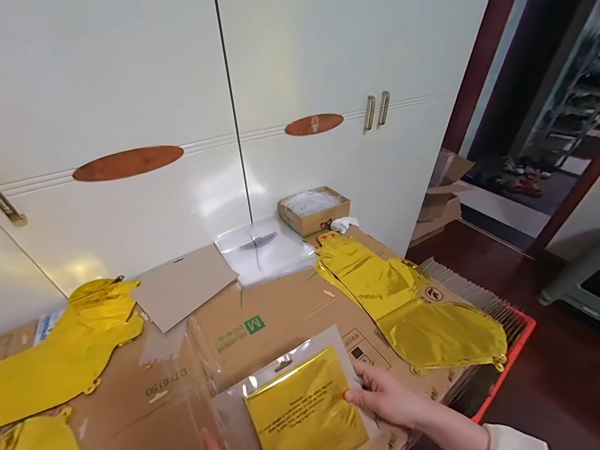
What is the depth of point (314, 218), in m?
0.742
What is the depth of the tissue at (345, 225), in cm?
77.1
